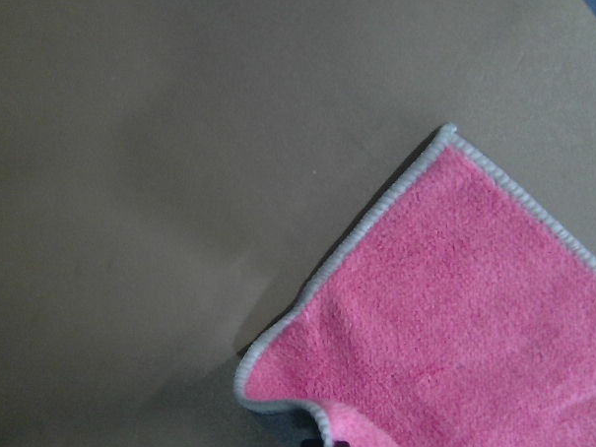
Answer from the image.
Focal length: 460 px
* **the surface at (43, 417) z-depth (cm):** 21
* **camera depth of the surface at (39, 299) (cm):** 20
* **lens-to-surface at (52, 58) distance (cm):** 19
* **the surface at (11, 248) → the surface at (247, 377) length (cm):** 12
* **straight-line distance the surface at (52, 58) to the surface at (43, 417) (cm):** 16
* **distance from camera to the surface at (155, 303) (cm):** 21
